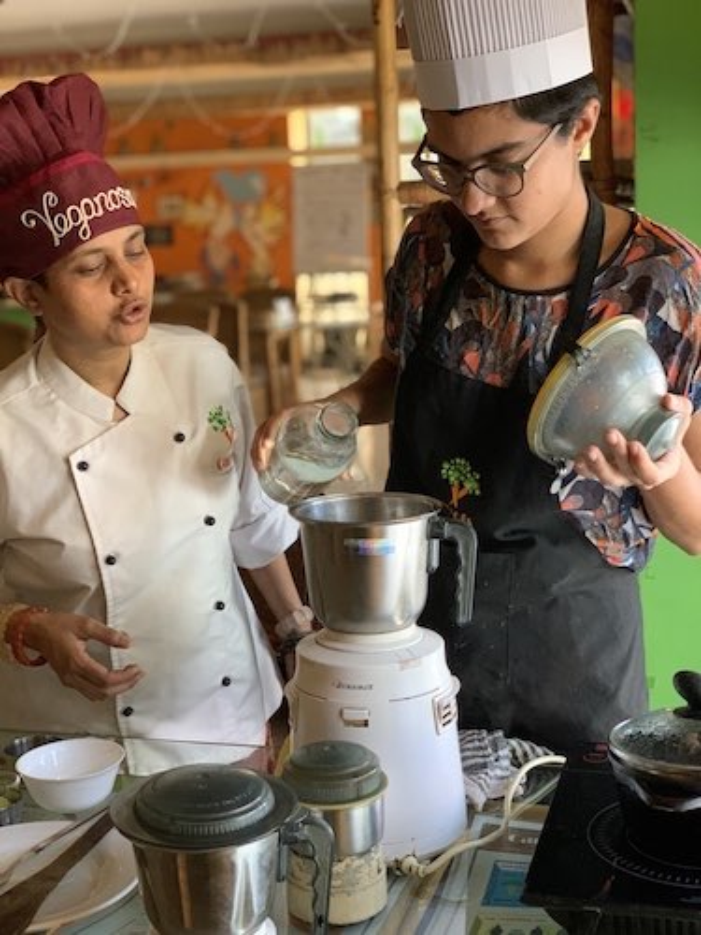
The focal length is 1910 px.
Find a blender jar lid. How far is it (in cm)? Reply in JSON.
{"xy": [208, 806], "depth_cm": 159.2}
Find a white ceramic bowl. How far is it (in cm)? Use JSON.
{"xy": [70, 773], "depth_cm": 207.8}
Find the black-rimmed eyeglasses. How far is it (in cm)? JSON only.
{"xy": [479, 174], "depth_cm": 206.9}
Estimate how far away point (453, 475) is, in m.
2.249
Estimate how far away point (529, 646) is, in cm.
224.0
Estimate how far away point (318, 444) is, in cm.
222.2
